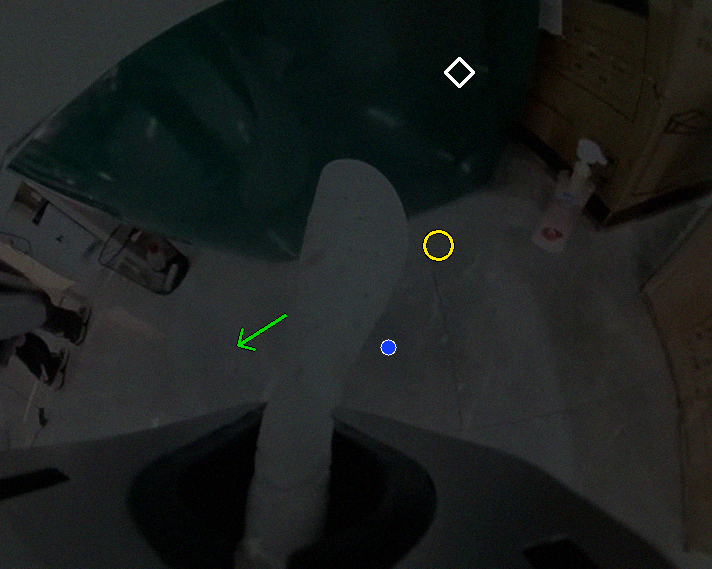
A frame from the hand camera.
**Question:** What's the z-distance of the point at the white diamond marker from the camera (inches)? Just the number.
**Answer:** 15.4

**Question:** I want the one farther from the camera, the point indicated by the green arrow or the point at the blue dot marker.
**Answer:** point indicated by the green arrow

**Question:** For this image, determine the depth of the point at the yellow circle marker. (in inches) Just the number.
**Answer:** 21.2

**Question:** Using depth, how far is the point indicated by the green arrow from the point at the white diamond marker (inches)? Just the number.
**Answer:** 31.0

